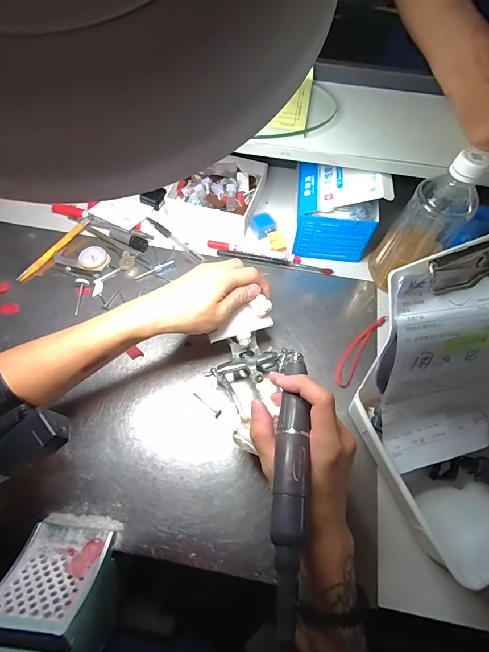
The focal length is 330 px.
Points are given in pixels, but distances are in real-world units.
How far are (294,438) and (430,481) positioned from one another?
19.5cm

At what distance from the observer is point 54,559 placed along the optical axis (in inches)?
11.68

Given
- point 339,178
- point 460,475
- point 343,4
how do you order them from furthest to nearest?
point 343,4
point 339,178
point 460,475

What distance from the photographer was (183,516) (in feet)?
1.078

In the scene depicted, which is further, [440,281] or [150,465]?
[150,465]

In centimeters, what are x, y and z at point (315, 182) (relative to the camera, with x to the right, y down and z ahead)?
(9.4, -18.9, 43.4)

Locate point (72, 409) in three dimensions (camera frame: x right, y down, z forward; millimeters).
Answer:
(-195, 94, 374)

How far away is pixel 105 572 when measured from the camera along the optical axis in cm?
29.9

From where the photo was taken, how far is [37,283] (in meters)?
0.455

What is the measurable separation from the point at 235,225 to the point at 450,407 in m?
0.355

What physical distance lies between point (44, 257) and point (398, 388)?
482 millimetres

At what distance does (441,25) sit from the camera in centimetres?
40.0

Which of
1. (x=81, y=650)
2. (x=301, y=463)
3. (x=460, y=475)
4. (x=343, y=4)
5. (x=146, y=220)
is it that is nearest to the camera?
(x=301, y=463)

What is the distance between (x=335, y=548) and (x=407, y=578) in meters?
0.115

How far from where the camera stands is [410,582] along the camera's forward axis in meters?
0.304

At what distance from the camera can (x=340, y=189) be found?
1.351ft

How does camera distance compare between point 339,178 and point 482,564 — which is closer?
point 482,564

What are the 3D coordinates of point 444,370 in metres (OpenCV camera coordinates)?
(0.169, 0.037, 0.278)

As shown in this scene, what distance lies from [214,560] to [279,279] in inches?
13.16

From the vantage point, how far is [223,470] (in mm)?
348

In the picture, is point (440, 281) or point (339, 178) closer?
point (440, 281)

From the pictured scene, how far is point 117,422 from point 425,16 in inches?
24.05

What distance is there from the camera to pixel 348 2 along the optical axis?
3.963ft
